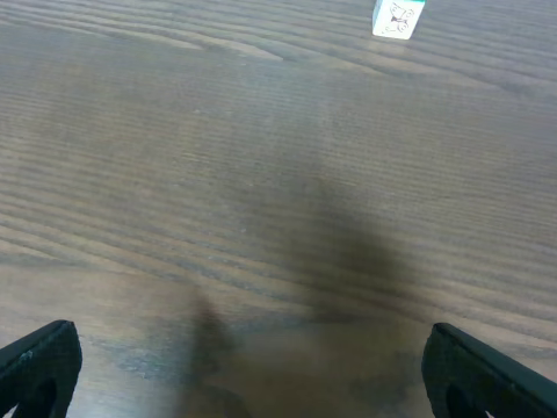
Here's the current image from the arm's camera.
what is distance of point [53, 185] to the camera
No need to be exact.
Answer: 21 cm.
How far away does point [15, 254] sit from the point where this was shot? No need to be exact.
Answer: 19 cm.
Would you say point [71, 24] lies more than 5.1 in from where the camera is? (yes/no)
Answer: Yes.
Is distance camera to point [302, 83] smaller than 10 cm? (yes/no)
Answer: No.
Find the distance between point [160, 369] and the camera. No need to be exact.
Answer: 17 cm.
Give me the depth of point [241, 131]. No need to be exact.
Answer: 24 cm.
